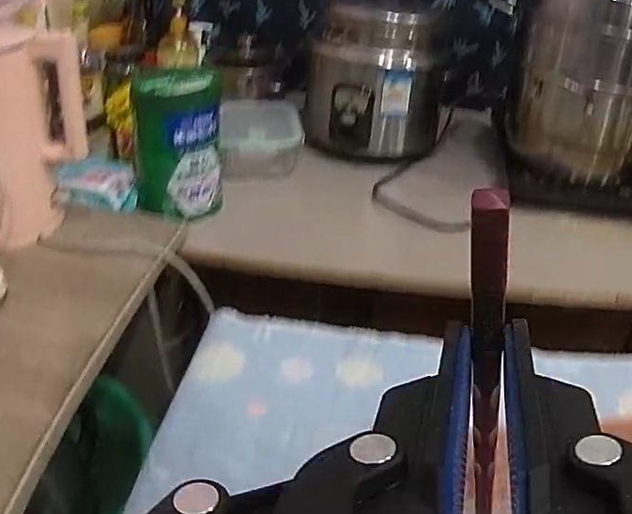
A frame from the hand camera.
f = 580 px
Let me know whether pixel (358, 207) is farther from the camera than 110 cm. Write 1 for yes and 0 for no. -> 0
camera to pixel (278, 4) distance pls
A rough figure will do. -> About 115 cm
How far into the scene is pixel (593, 377), counting from the camera? A rough figure will do. -> About 58 cm
